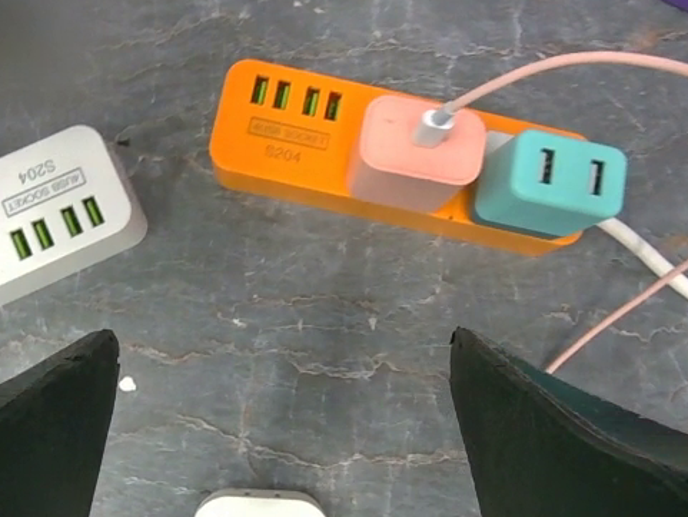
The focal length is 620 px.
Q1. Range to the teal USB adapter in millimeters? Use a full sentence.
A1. The distance from the camera to the teal USB adapter is 216 mm.

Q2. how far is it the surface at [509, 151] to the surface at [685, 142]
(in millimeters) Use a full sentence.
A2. distance from the surface at [509, 151] to the surface at [685, 142] is roughly 140 mm

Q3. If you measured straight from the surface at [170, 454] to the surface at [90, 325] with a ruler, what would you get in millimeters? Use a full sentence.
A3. The 3D distance between the surface at [170, 454] and the surface at [90, 325] comes to 66 mm.

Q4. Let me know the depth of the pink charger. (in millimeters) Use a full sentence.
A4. Looking through the camera, the pink charger is about 214 mm away.

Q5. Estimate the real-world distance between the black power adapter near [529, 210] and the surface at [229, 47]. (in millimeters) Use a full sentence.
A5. I don't see a black power adapter.

